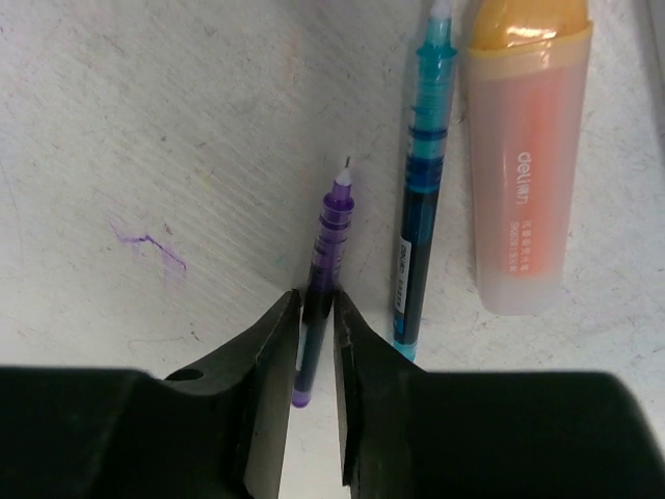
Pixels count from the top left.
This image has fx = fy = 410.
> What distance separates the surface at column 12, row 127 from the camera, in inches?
5
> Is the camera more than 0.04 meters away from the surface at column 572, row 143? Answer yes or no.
Yes.
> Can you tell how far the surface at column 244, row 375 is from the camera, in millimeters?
73
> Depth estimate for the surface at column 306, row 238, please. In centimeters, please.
13
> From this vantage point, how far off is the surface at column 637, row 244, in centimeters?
12
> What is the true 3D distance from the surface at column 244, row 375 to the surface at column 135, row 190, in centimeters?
9
